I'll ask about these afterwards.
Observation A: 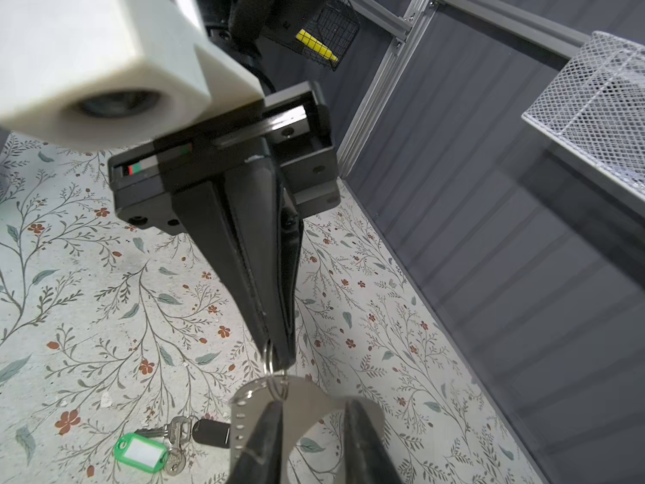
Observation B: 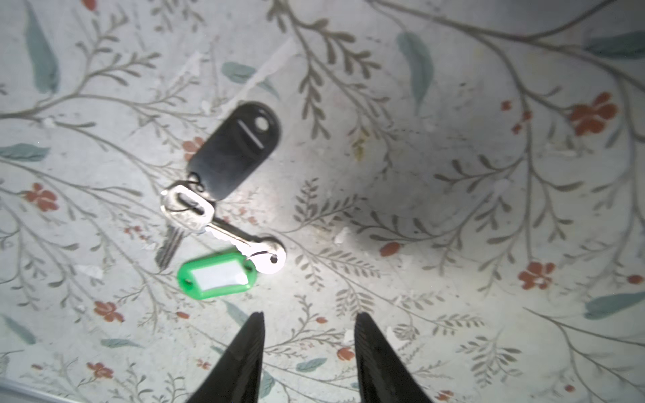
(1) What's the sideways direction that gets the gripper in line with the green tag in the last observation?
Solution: left
